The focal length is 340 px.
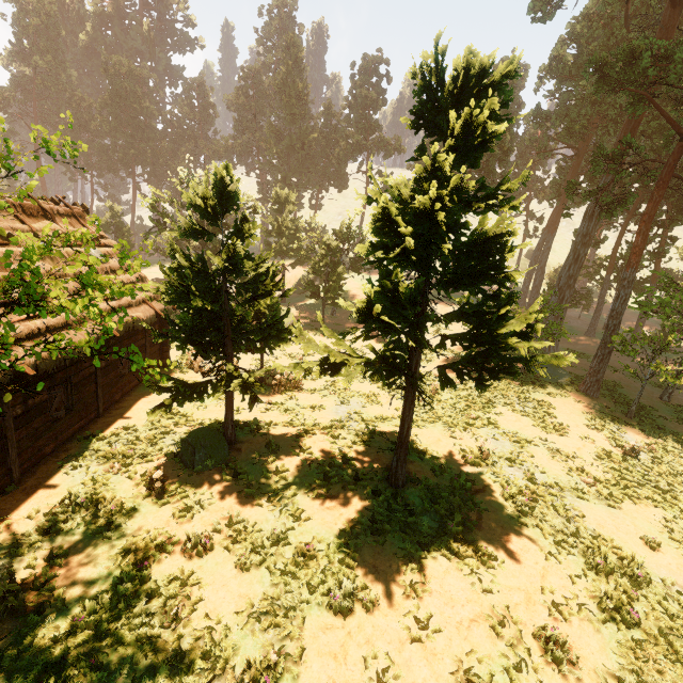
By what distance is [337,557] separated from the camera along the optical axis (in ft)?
27.4

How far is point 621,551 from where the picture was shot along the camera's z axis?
9.09 m

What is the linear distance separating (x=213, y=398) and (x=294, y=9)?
3049 inches

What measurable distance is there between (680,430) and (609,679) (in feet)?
57.1

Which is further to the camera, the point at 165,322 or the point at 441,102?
the point at 165,322

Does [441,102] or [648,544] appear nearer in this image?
[441,102]

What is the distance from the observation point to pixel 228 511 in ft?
31.1

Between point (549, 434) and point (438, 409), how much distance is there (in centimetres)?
502

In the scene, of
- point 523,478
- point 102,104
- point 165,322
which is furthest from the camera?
point 102,104

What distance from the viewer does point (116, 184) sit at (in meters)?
76.2

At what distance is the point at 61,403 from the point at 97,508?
13.4ft

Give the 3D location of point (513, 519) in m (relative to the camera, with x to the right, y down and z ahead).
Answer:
(4.92, 5.07, 9.74)

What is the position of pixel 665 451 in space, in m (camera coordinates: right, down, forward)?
(14.72, 5.02, 15.52)

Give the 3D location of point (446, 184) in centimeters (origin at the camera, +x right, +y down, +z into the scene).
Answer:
(215, -322, 698)

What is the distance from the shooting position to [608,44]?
29188 mm

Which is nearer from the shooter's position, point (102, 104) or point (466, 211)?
point (466, 211)

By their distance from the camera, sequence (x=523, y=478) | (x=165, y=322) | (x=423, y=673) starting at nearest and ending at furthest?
(x=423, y=673) → (x=523, y=478) → (x=165, y=322)

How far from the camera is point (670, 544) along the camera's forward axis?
967cm

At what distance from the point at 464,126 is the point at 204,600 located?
1130cm

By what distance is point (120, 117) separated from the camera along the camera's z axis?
52.1 meters

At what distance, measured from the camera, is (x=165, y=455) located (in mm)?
11367

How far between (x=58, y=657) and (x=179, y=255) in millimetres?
8290

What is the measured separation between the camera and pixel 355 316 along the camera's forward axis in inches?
277
